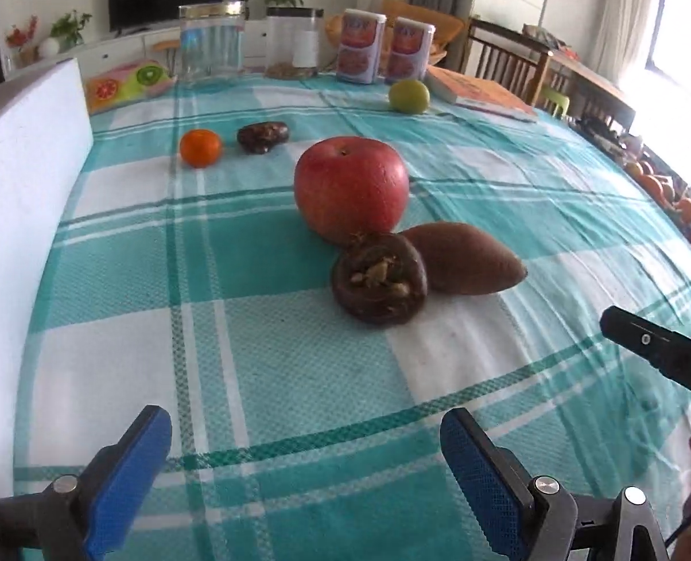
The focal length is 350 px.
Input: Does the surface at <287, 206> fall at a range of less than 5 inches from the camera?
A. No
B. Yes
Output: A. No
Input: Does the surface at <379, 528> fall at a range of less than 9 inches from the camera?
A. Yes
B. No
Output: A. Yes
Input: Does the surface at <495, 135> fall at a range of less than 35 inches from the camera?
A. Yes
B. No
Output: A. Yes
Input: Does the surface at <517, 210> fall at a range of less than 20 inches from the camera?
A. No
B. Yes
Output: B. Yes
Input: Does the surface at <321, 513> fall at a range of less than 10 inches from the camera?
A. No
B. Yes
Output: B. Yes
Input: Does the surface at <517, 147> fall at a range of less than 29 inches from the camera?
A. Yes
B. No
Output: A. Yes
